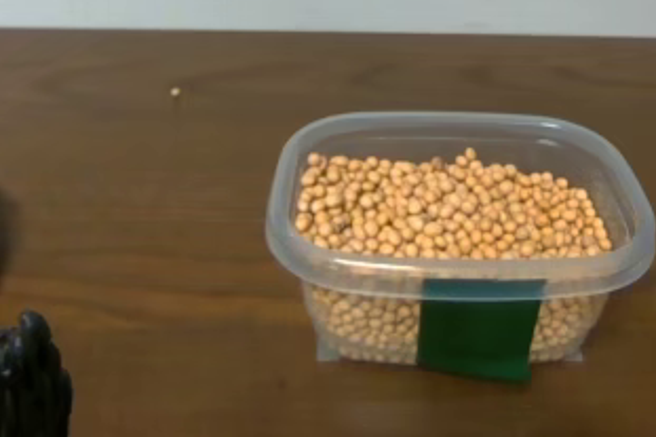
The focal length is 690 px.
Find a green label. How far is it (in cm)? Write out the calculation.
Pixel: (473, 332)
Edge pixels: (419, 319), (533, 332)
Span in pixels = √((533 − 419)² + (332 − 319)²) = 115 px
Real span ≈ 4.5 cm
Distance = focal length × real span / span in pixels = 690 × 4.5 / 115 = 27.0 cm
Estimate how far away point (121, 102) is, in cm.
49.8
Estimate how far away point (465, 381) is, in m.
0.296
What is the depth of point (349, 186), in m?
0.308
